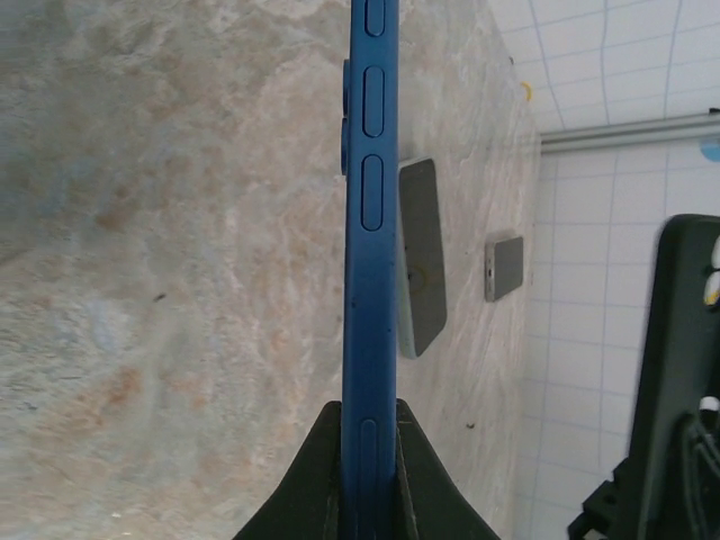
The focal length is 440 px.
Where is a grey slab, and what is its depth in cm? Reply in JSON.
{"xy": [419, 259], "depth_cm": 33.3}
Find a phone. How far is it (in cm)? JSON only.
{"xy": [369, 225], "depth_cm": 6.9}
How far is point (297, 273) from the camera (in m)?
0.233
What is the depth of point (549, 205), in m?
0.833
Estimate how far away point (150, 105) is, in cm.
15.9
